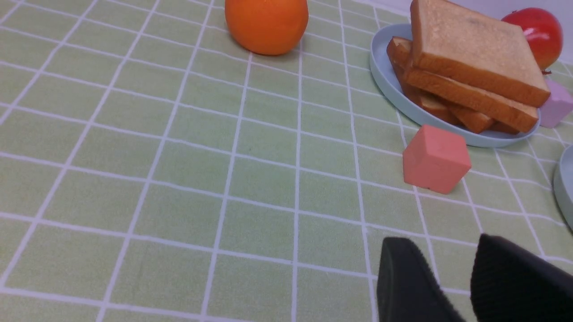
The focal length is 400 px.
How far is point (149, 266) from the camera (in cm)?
20.1
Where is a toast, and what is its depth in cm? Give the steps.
Pixel: (470, 47)
Edge pixels: (412, 27), (539, 70)
Apparent size = √((539 - 412)² + (70 - 27)²) = 134 px
Real size ≈ 11.5 cm
Depth = focal length × real size / apparent size = 400 × 11.5 / 134 = 34.3 cm
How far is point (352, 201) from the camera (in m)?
0.274
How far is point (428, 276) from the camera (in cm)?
8.9
